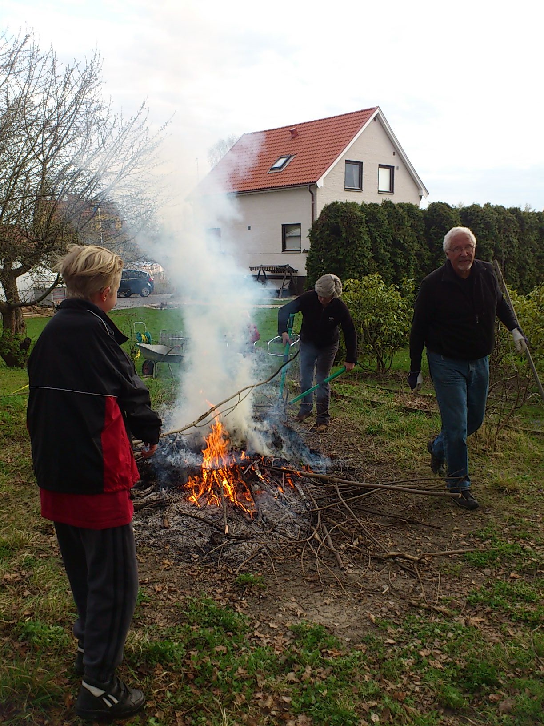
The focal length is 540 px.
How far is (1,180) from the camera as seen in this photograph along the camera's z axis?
25.0 ft

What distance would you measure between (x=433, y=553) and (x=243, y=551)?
1.35m

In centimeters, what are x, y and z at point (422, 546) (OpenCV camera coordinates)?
(110, 135, 393)

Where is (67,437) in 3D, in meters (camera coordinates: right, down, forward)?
(-0.83, 0.30, 2.17)

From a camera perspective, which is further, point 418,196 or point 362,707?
point 418,196

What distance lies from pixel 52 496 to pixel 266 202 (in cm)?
2283

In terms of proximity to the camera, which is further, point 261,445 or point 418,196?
point 418,196

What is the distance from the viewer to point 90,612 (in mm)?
2299

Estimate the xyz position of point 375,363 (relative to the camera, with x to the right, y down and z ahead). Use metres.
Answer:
(1.98, 0.01, 10.30)

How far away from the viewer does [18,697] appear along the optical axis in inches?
97.2

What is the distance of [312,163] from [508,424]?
1808 centimetres

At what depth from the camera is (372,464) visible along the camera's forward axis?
5.54 metres

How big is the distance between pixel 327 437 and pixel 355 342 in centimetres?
124

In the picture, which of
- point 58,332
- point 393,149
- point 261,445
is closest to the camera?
point 58,332

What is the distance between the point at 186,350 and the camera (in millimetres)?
6156

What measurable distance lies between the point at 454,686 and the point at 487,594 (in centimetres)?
86

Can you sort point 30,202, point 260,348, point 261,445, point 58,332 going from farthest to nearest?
point 260,348 > point 30,202 > point 261,445 > point 58,332

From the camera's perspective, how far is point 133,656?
8.94ft

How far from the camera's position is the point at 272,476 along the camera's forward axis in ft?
15.7

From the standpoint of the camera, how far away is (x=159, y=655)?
2.74 meters

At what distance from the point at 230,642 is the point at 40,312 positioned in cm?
915

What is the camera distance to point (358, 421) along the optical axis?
6895mm

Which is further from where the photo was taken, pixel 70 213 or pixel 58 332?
pixel 70 213
